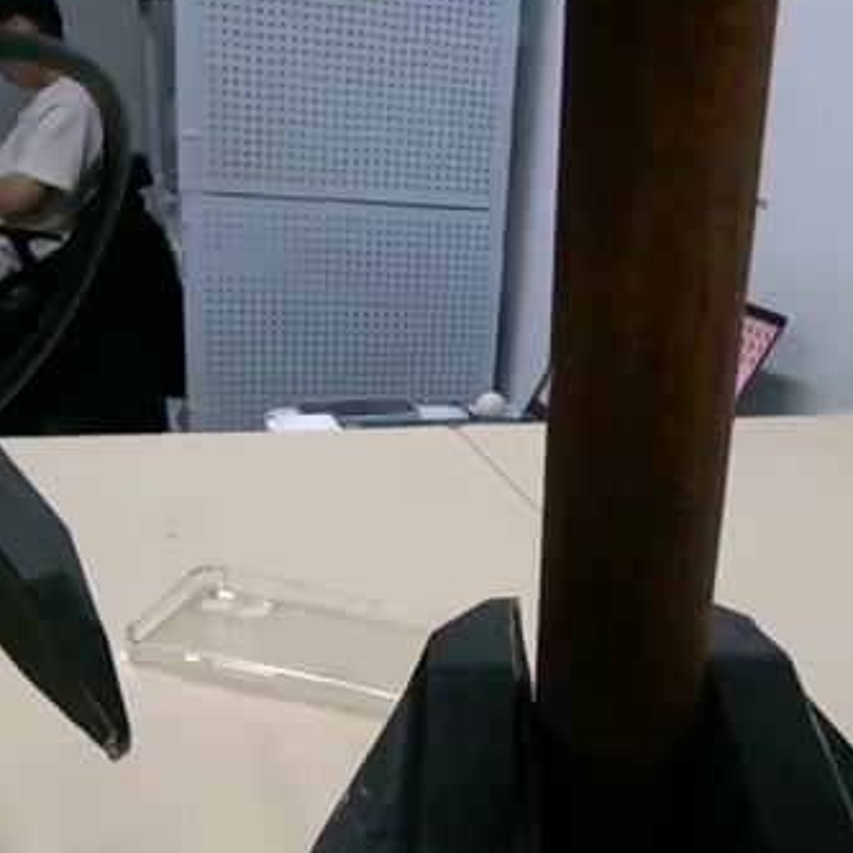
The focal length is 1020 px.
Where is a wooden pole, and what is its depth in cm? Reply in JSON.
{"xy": [674, 1], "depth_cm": 5.9}
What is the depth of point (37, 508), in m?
0.173
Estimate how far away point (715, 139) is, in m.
0.061
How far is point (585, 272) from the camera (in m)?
0.064
